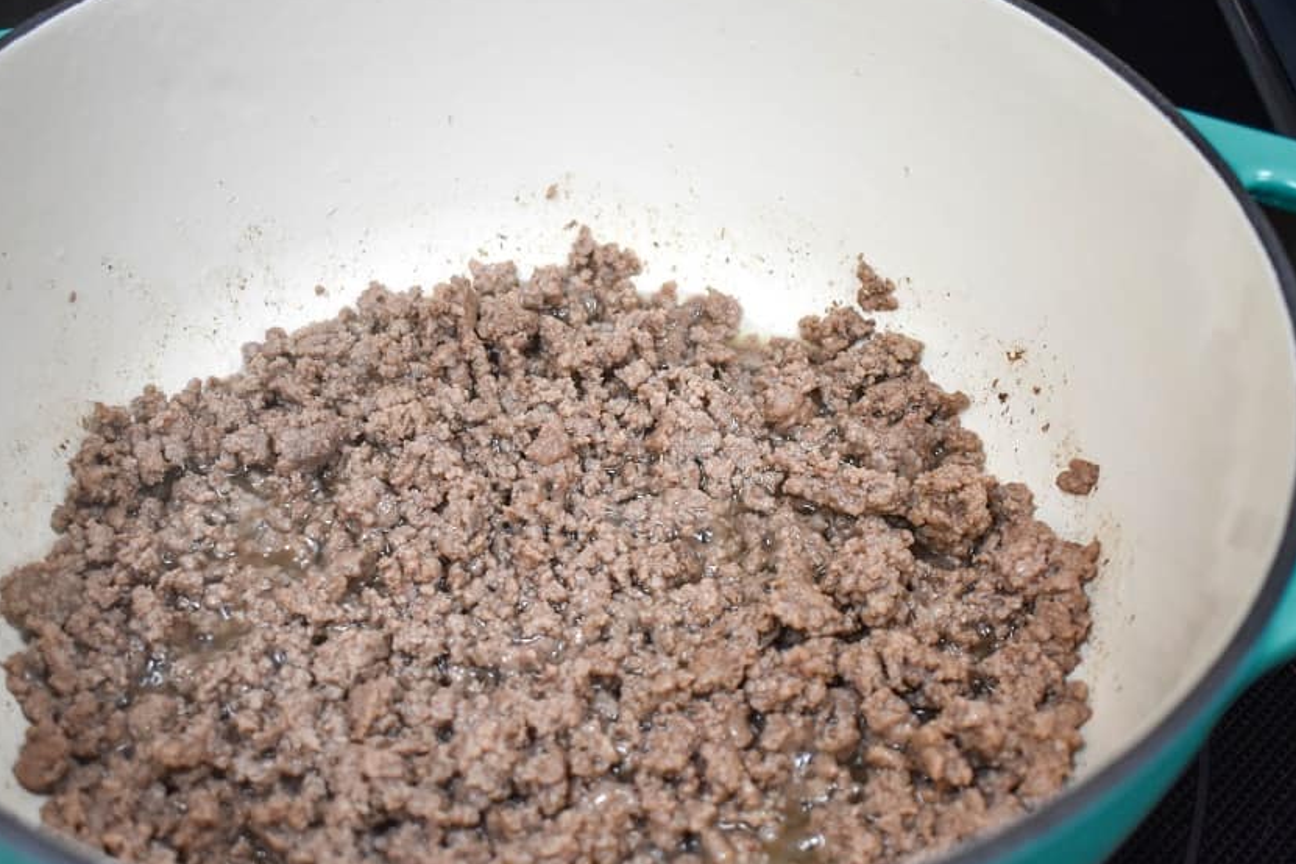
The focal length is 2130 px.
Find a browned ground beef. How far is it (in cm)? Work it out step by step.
Location: (548, 613)
Edge pixels: (10, 619), (1087, 605)
Apparent size = √((1087 − 10)² + (619 − 605)²) = 1077 px
Actual size ≈ 22.6 cm
Depth = focal length × actual size ÷ apparent size = 2130 × 22.6 ÷ 1077 = 44.7 cm
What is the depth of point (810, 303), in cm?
52.7
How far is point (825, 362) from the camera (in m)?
0.511
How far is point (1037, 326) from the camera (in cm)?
48.5
